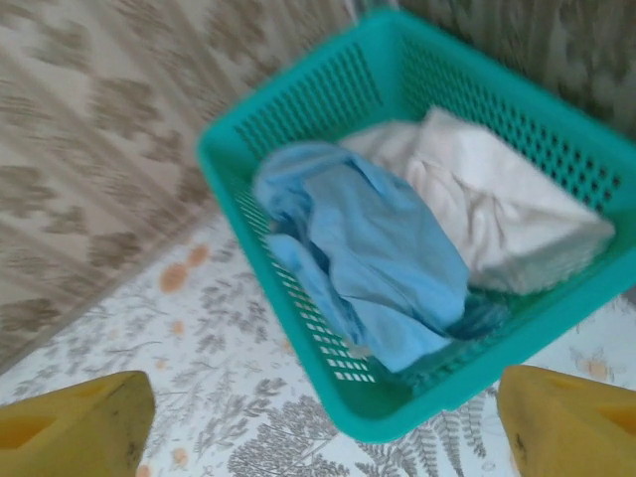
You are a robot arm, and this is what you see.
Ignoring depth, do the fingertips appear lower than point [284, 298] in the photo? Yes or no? yes
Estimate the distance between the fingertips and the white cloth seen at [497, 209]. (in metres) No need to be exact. around 0.29 m
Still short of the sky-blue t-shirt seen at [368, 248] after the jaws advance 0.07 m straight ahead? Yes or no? yes
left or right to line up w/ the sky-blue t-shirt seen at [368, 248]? right
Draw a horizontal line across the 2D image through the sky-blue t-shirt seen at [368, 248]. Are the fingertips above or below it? below
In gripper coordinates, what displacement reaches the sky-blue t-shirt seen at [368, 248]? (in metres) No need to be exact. right: 0.03 m, down: 0.05 m, forward: 0.17 m
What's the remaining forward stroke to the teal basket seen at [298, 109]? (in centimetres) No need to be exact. around 39 cm
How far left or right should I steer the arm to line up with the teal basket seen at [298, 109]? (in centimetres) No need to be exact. left: 2 cm
